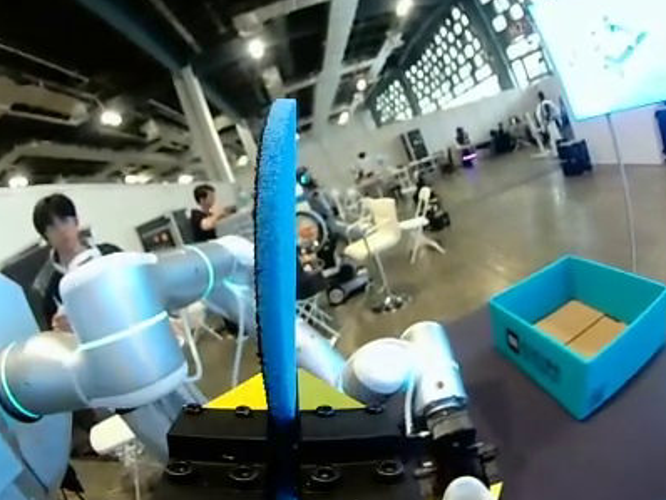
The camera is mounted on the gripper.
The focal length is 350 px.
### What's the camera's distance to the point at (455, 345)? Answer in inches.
36.3

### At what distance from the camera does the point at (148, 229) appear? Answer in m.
4.707

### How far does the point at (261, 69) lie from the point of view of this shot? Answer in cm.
655.4

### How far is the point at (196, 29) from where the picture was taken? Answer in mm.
4806

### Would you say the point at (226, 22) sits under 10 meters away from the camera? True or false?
true

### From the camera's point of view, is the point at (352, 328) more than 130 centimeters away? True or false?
true

